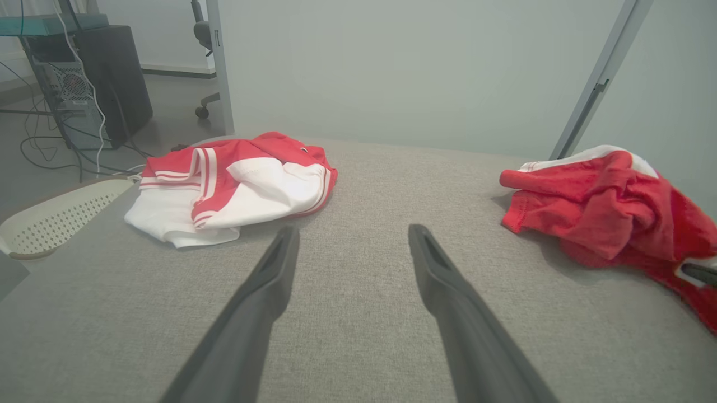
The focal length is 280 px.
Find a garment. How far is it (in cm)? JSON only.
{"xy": [604, 206], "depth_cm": 23.6}
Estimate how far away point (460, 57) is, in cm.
67.4
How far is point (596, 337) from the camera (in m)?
0.21
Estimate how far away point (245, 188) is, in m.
0.27
